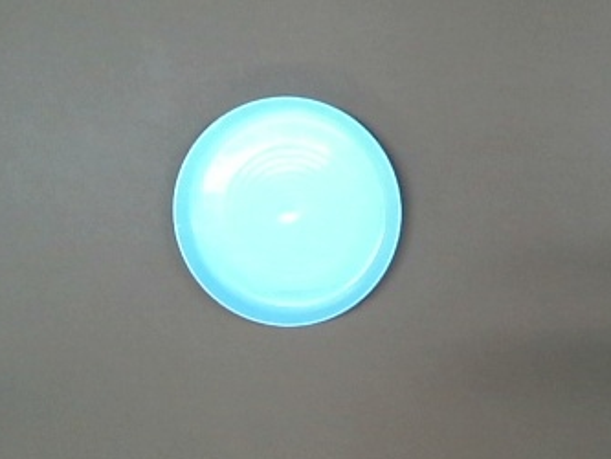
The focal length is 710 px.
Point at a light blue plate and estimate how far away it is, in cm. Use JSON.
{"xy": [287, 190], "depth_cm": 58.5}
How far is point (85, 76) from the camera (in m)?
0.585
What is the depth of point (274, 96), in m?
0.585
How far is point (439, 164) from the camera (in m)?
0.587
